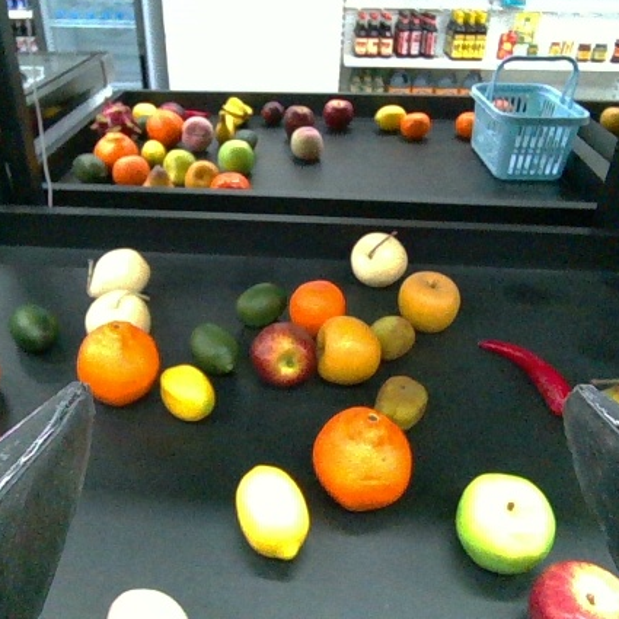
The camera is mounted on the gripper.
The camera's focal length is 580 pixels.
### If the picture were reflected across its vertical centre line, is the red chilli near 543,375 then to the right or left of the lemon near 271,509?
left

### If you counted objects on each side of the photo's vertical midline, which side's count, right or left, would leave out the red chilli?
left

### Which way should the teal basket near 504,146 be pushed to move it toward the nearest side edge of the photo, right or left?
right

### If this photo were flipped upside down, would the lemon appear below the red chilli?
no

